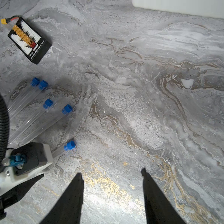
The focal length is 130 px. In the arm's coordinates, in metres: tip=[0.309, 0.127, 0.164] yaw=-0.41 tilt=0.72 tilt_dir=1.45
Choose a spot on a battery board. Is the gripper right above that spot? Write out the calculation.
Battery board: pixel (30, 39)
Going straight down, the gripper lands at: (134, 156)
Offset right in the image ≈ -0.270 m
Offset up in the image ≈ 0.275 m
Image right, in the arm's axes = (cos(yaw), sin(yaw)) = (cos(-0.41), sin(-0.41)) = (0.917, -0.399)
Image up, in the arm's axes = (-sin(yaw), cos(yaw)) = (0.399, 0.917)
Move = offset right · image right + offset up · image up = -0.270 · (0.917, -0.399) + 0.275 · (0.399, 0.917) = (-0.138, 0.360) m
Goal = tip + move = (0.309, 0.127) + (-0.138, 0.360) = (0.171, 0.487) m
Length of the move = √((-0.138)² + 0.360²) = 0.386 m
Lined up (within 0.02 m)? 0.386 ≥ 0.02, so no
